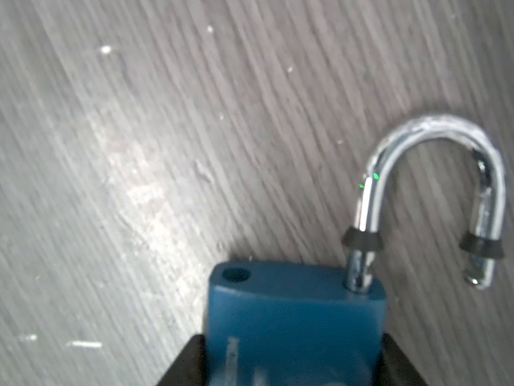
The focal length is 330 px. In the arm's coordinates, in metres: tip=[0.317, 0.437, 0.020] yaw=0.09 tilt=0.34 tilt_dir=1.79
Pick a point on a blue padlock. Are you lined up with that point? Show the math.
Blue padlock: at (295, 320)
Going straight down, the gripper lands at: (290, 349)
Gap right in the image ≈ 0.002 m
Gap up in the image ≈ 0.017 m
Image right, in the arm's axes = (cos(yaw), sin(yaw)) = (cos(0.09), sin(0.09)) = (0.996, 0.090)
Image up, in the arm's axes = (-sin(yaw), cos(yaw)) = (-0.090, 0.996)
Move = gap right · image right + gap up · image up = 0.002 · (0.996, 0.090) + 0.017 · (-0.090, 0.996) = (0.000, 0.017) m
Goal = tip + move = (0.317, 0.437) + (0.000, 0.017) = (0.317, 0.454) m
Distance to move = √(0.000² + 0.017²) = 0.017 m
Lined up (within 0.02 m)? 0.017 < 0.02, so yes
